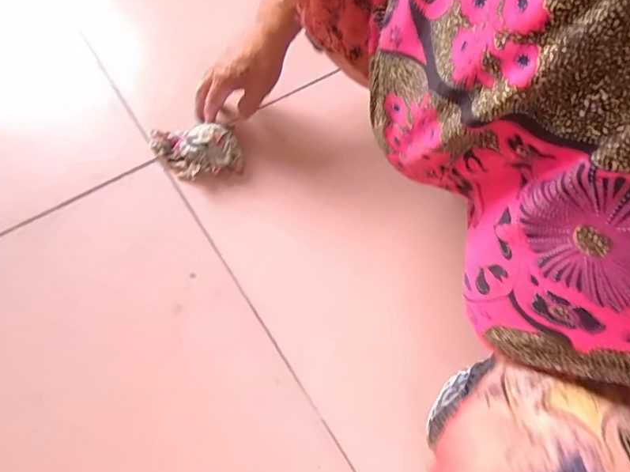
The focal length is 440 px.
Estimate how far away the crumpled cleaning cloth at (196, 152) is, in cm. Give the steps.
Opposite edges: (157, 157), (239, 144)
Physical size ≈ 11.0 cm
Size in pixels = sqrt((239 - 157)^2 + (157 - 144)^2) = 83 px
Distance from the camera = focal length * physical size / size in pixels = 440 * 11.0 / 83 = 58.3 cm
